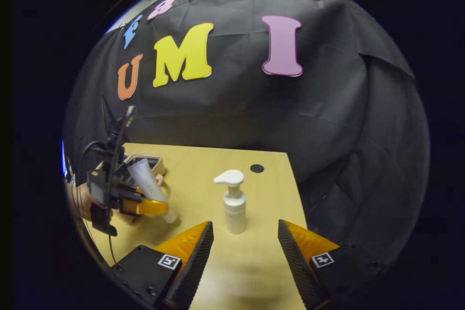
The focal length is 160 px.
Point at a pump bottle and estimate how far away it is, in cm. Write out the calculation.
Position in the image: (234, 210)
Opposite edges: (223, 204), (246, 198)
Span in pixels = sqrt((246 - 223)^2 + (204 - 198)^2) = 24 px
Physical span: about 4.6 cm
Distance from the camera = focal length * physical span / span in pixels = 160 * 4.6 / 24 = 30.7 cm
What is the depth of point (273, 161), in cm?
66.4
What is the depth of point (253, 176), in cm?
58.0
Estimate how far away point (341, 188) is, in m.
0.797
